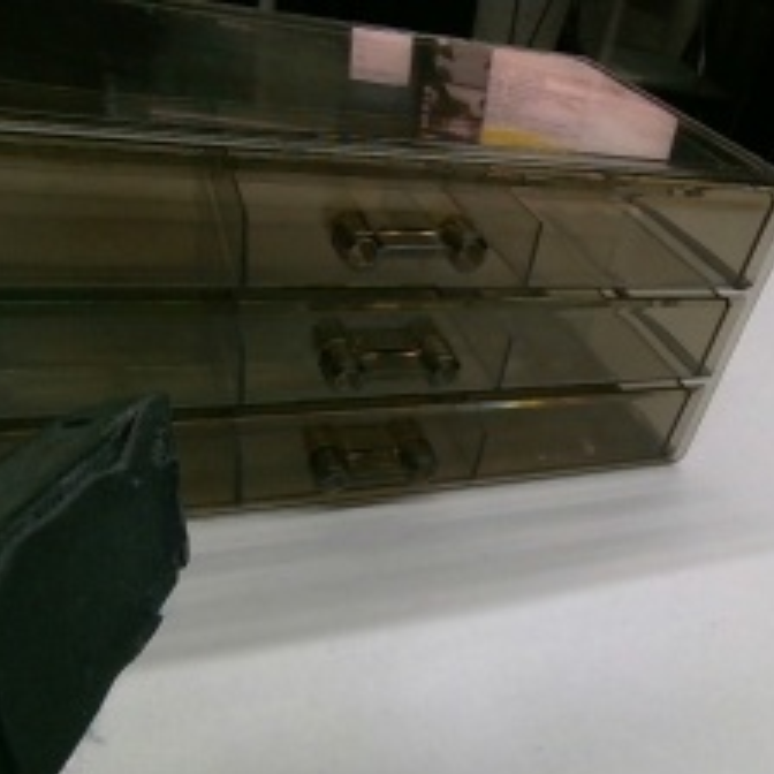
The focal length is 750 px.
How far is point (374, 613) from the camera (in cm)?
19.3
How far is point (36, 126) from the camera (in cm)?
13.7
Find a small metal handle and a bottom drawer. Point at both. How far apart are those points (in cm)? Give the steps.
Small metal handle: at (361, 354), depth ~ 19.0 cm
Bottom drawer: at (267, 457), depth ~ 20.2 cm
Gap in the image plane ~ 3.8 cm
Depth gap = 20.2 - 19.0 = 1.2 cm
Total distance = sqrt(gap in the image plane**2 + depth gap**2) = sqrt(3.8**2 + 1.2**2) = 4.0 cm
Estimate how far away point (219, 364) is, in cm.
17.9
